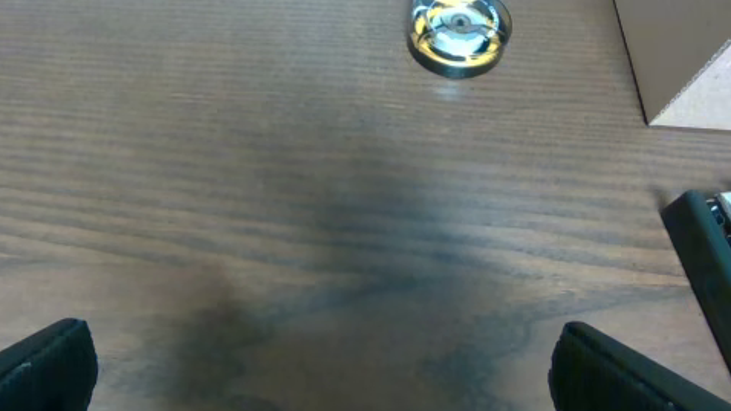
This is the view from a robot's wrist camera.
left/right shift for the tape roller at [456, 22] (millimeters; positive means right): 64
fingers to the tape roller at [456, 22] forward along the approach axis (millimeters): 166
